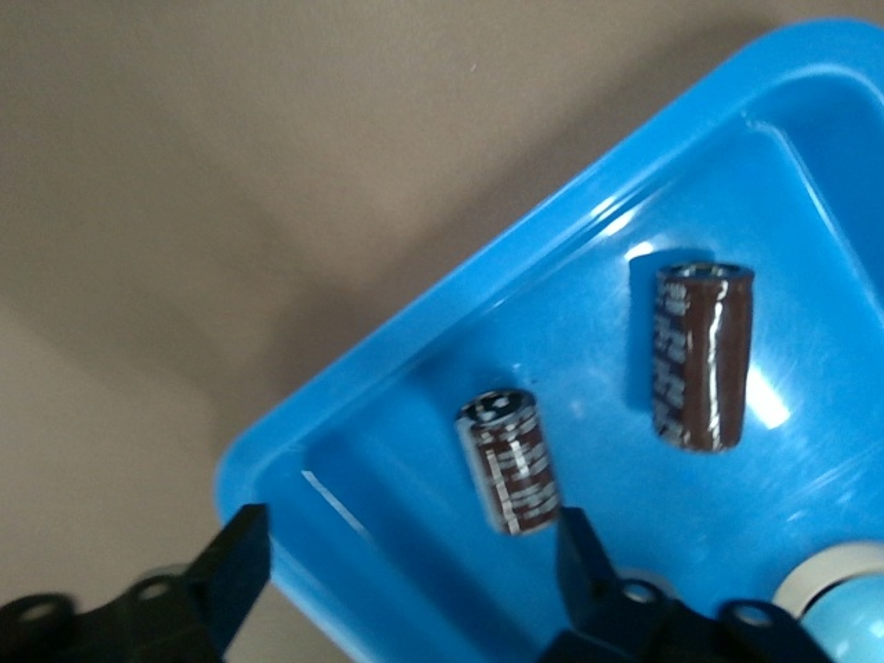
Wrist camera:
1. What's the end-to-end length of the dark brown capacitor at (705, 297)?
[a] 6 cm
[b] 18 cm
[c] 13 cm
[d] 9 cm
[a] 6 cm
